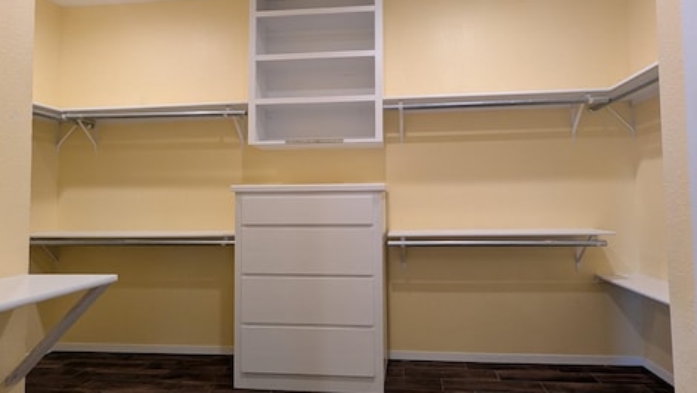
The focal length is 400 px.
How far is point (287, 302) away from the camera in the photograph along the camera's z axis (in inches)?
89.7

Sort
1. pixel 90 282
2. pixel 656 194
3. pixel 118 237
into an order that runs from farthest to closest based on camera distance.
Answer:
pixel 118 237, pixel 656 194, pixel 90 282

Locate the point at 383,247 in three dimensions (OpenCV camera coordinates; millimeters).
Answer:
(205, 291, 2285)

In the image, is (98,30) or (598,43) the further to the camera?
(98,30)

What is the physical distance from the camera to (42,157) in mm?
2896

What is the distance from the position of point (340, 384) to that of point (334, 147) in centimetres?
141

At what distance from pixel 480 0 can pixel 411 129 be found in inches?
38.8

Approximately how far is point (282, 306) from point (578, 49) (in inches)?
97.3

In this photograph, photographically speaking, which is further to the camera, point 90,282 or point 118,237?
point 118,237

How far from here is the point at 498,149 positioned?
257 cm

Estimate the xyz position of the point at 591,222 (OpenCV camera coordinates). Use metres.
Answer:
(1.56, 0.16, 2.48)

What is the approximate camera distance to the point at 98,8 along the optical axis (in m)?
3.00

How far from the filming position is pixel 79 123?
2.89 m

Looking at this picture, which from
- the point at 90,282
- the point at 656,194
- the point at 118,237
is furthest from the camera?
the point at 118,237

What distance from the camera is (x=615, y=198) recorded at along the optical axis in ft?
8.06

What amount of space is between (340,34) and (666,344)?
270cm

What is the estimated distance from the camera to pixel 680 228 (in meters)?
0.85

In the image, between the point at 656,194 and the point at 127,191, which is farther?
the point at 127,191

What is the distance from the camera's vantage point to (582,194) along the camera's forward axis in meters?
2.49

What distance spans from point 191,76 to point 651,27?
2967 millimetres

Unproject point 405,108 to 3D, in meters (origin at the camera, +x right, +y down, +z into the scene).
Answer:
(0.38, -0.58, 2.56)

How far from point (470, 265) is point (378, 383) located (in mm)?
945

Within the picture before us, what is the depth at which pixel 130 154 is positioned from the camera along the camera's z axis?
2.95m
